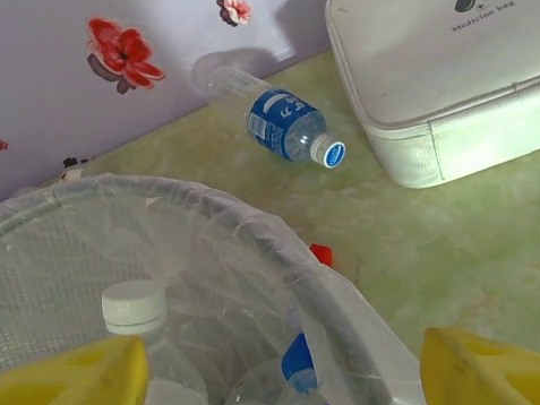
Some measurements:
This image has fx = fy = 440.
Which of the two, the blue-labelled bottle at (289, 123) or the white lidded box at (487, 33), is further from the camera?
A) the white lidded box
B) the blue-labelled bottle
B)
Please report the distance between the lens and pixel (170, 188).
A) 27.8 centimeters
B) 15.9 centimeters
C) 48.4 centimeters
B)
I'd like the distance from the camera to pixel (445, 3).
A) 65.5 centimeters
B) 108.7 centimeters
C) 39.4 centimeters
C)
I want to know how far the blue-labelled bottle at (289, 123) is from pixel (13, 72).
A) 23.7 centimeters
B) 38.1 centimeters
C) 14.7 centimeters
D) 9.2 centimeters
B)
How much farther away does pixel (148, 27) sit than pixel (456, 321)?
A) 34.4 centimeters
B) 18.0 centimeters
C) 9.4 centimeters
B)
